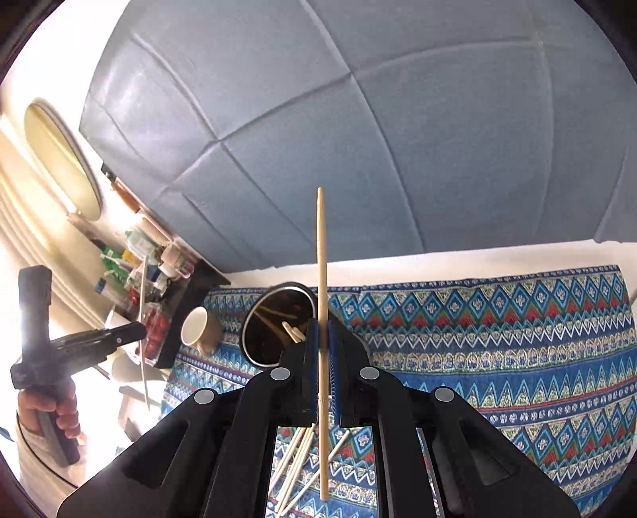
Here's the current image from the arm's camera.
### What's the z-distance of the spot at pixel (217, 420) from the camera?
0.06 m

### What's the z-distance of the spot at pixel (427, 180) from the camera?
0.27 m

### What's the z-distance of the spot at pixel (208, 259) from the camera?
0.66 m

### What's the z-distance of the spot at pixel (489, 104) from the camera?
0.16 m

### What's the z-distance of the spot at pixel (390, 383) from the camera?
0.07 m

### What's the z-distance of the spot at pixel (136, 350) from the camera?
0.47 m

